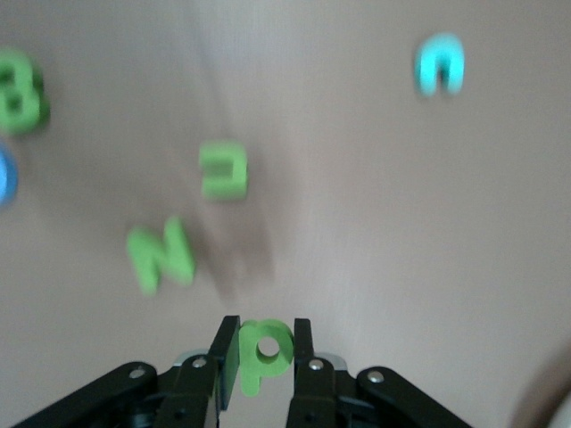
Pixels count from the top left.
How far off is the point at <381, 300> from whoever took this picture, in cm? Answer in JSON. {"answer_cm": 20.8}
distance from camera to the point at <534, 279>, in cm? Answer in JSON. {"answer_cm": 21.7}
From the camera, how far is the point at <25, 210>, in cm? Answer in JSON. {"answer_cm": 17.7}
Looking from the camera, how much further away is the point at <368, 255> than the point at <202, 20>, in cm? Answer in JSON. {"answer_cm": 3.4}
How much distance separates the camera from the point at <109, 146>, in cm? Answer in JSON. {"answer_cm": 17.5}
